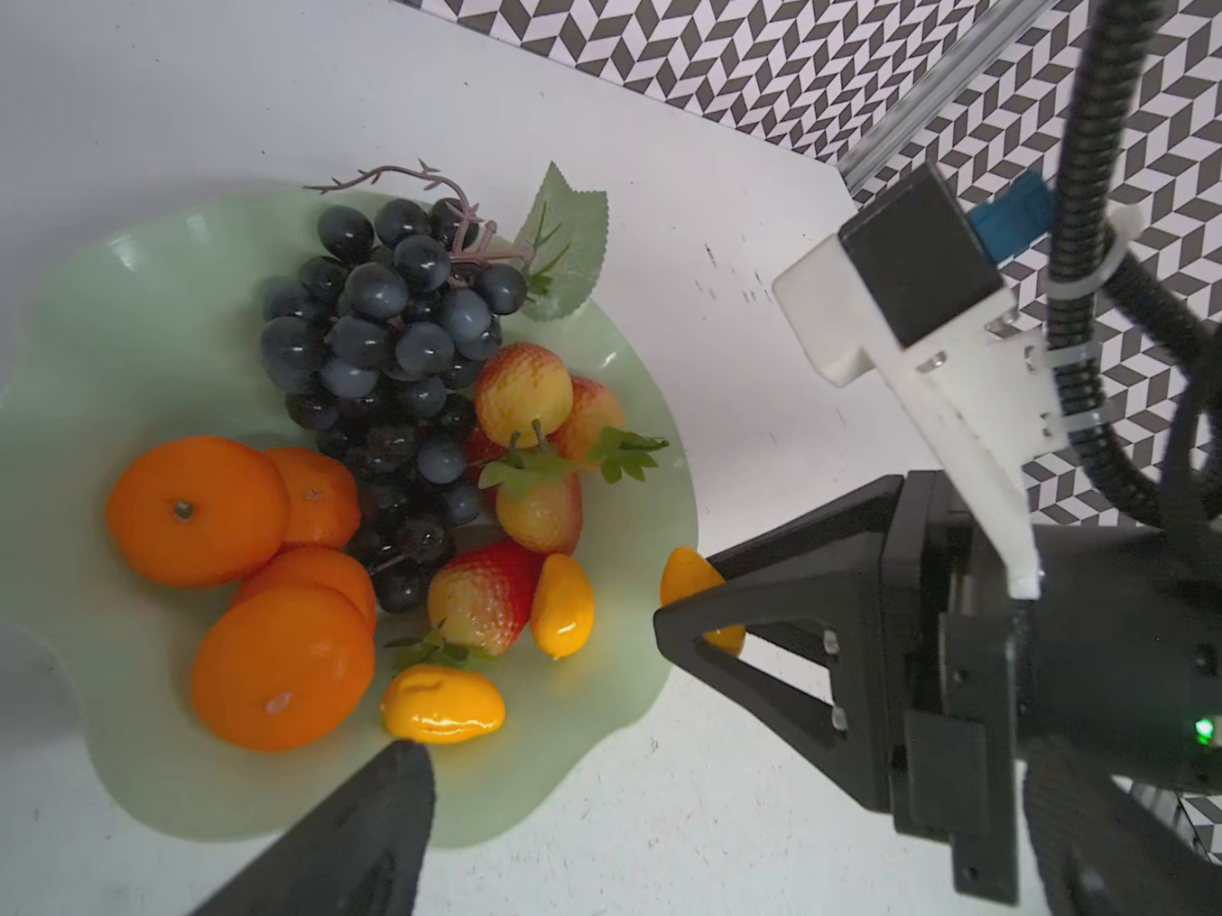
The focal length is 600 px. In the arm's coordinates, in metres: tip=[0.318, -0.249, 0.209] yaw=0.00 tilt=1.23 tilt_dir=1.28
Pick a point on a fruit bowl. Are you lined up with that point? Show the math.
Fruit bowl: at (140, 368)
Going straight down, the gripper lands at: (371, 837)
Gap right in the image ≈ -0.114 m
Gap up in the image ≈ 0.107 m
Image right, in the arm's axes = (cos(yaw), sin(yaw)) = (cos(0.00), sin(0.00)) = (1.000, 0.000)
Image up, in the arm's axes = (-sin(yaw), cos(yaw)) = (0.000, 1.000)
Move = gap right × image right + gap up × image up = -0.114 × (1.000, 0.000) + 0.107 × (0.000, 1.000) = (-0.114, 0.107) m
Goal = tip + move = (0.318, -0.249) + (-0.114, 0.107) = (0.204, -0.142) m
Distance to move = √((-0.114)² + 0.107²) = 0.156 m
Lined up (within 0.02 m)? 0.156 ≥ 0.02, so no
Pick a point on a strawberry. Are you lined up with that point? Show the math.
Strawberry: at (483, 590)
Going straight down, the gripper lands at: (371, 837)
Gap right in the image ≈ 0.008 m
Gap up in the image ≈ 0.072 m
Image right, in the arm's axes = (cos(yaw), sin(yaw)) = (cos(0.00), sin(0.00)) = (1.000, 0.000)
Image up, in the arm's axes = (-sin(yaw), cos(yaw)) = (0.000, 1.000)
Move = gap right × image right + gap up × image up = 0.008 × (1.000, 0.000) + 0.072 × (0.000, 1.000) = (0.008, 0.072) m
Goal = tip + move = (0.318, -0.249) + (0.008, 0.072) = (0.326, -0.177) m
Distance to move = √(0.008² + 0.072²) = 0.072 m
Lined up (within 0.02 m)? 0.072 ≥ 0.02, so no
